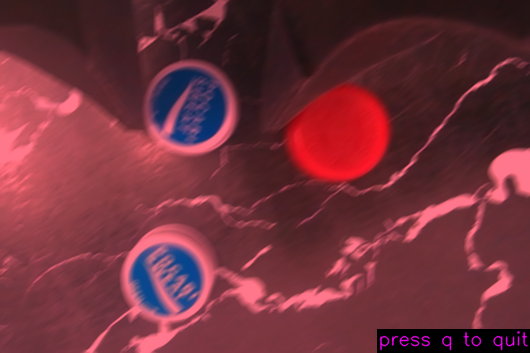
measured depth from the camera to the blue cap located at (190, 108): 13.9 cm
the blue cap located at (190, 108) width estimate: 2.9 cm
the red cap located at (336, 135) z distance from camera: 13.9 cm
